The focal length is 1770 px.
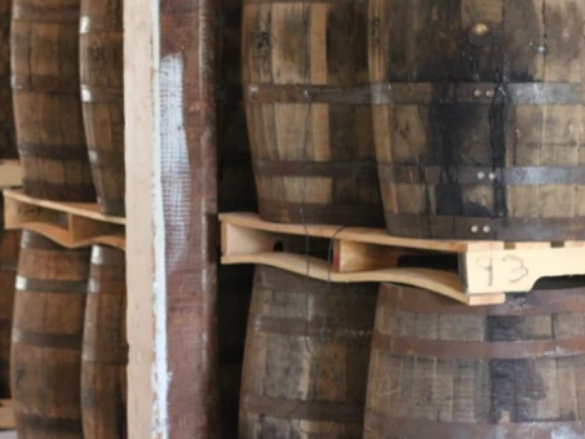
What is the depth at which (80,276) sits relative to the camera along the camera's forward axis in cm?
681

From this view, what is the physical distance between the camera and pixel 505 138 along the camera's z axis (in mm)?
4805

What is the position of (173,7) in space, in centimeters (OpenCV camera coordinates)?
(-38, -67, 560)

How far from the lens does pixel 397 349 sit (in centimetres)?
501

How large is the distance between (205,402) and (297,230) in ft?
2.36

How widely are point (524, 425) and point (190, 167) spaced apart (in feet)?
4.76

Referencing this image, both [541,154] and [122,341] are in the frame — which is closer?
[541,154]

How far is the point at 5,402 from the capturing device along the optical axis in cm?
958

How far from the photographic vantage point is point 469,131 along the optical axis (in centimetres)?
482

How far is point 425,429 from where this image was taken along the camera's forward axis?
4925mm

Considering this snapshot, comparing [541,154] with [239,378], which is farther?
[239,378]

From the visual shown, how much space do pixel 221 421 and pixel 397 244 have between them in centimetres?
121

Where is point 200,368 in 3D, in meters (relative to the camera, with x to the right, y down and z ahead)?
(-0.30, 0.48, 5.70)

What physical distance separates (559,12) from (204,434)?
73.6 inches

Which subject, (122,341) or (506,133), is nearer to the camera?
(506,133)

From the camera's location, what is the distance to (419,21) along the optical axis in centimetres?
486

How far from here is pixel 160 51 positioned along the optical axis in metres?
5.60

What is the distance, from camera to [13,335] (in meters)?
6.94

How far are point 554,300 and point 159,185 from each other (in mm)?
1362

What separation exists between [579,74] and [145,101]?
4.84ft

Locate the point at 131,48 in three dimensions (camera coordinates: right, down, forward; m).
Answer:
(-0.52, -0.55, 5.66)
